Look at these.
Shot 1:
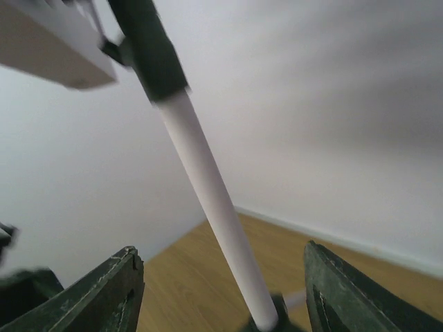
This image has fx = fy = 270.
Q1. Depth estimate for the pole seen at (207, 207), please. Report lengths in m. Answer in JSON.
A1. {"estimate_m": 0.171}

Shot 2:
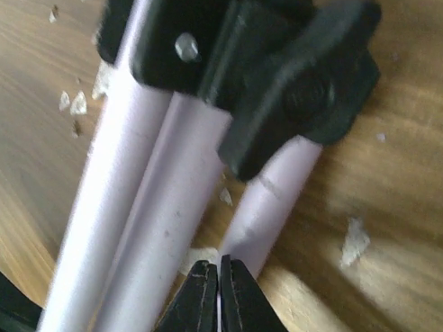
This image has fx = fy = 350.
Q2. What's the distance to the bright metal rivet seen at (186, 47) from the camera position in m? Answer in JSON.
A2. {"estimate_m": 0.064}

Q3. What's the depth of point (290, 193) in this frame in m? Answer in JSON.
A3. {"estimate_m": 0.090}

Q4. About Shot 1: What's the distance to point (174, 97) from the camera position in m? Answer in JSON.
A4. {"estimate_m": 0.147}

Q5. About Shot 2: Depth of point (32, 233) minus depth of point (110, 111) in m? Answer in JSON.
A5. {"estimate_m": 0.155}

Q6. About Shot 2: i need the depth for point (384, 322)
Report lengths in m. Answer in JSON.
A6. {"estimate_m": 0.089}

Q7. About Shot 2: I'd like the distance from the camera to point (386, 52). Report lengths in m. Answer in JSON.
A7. {"estimate_m": 0.086}

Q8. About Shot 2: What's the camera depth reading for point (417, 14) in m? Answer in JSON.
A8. {"estimate_m": 0.081}

